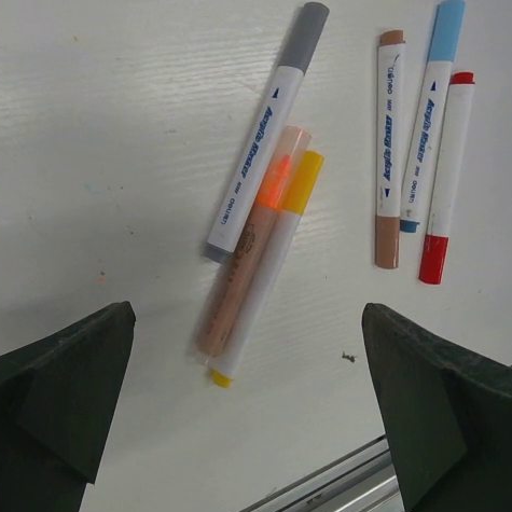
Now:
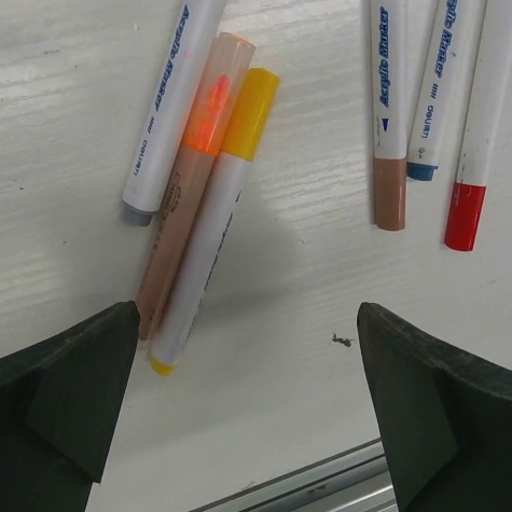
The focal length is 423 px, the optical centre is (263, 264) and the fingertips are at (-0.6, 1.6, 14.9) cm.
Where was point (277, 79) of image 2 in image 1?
[323, 159]
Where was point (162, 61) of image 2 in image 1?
[246, 143]
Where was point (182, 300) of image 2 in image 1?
[244, 323]
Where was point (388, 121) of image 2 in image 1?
[389, 190]
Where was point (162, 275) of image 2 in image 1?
[233, 303]
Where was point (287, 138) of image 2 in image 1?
[321, 200]
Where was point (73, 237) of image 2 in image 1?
[164, 273]
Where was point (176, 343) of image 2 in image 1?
[235, 359]
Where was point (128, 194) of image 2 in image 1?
[215, 239]
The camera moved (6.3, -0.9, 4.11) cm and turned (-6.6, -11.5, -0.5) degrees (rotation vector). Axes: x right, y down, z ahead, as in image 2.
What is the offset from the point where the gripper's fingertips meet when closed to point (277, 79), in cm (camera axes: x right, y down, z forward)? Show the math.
Match in image 1: (323, 159)
Lens distortion: small
Without the rotation = (323, 159) rotated by (6.6, 11.5, 0.5) degrees = (419, 99)
Shift in x = 419 - 277 = 142 px
Pixels from centre = 419 - 263 = 156 px
Depth = (focal length * move right - pixels from centre * move ahead) / shift = (423 * 6.3 - 156 * 4.11) / 142 = (2664.9 - 641.16) / 142 = 2023.74 / 142 = 14.3 cm
Right of the camera = (x - centre x) * depth / focal length = (277 - 263) * 14.3 / 423 = 0.5 cm
Down from the camera = (y - centre y) * depth / focal length = (79 - 264) * 14.3 / 423 = -6.3 cm
From the fingertips = (right, down, depth) - fingertips = (0.5, -6.3, 14.3) - (-0.6, 1.6, 14.9) = (1.1, -7.9, -0.6) cm
If I closed now, would that point be between the fingertips? no
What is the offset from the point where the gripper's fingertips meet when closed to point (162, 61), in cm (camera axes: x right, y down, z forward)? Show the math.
Match in image 1: (246, 143)
Lens distortion: small
Without the rotation = (246, 143) rotated by (6.6, 11.5, 0.5) degrees = (334, 86)
Shift in x = 334 - 162 = 172 px
Pixels from centre = 334 - 263 = 71 px
Depth = (focal length * move right - pixels from centre * move ahead) / shift = (423 * 6.3 - 71 * 4.11) / 172 = (2664.9 - 291.81) / 172 = 2373.09 / 172 = 13.8 cm
Right of the camera = (x - centre x) * depth / focal length = (162 - 263) * 13.8 / 423 = -3.3 cm
Down from the camera = (y - centre y) * depth / focal length = (61 - 264) * 13.8 / 423 = -6.6 cm
From the fingertips = (right, down, depth) - fingertips = (-3.3, -6.6, 13.8) - (-0.6, 1.6, 14.9) = (-2.7, -8.2, -1.1) cm
If I closed now, would that point be between the fingertips? no
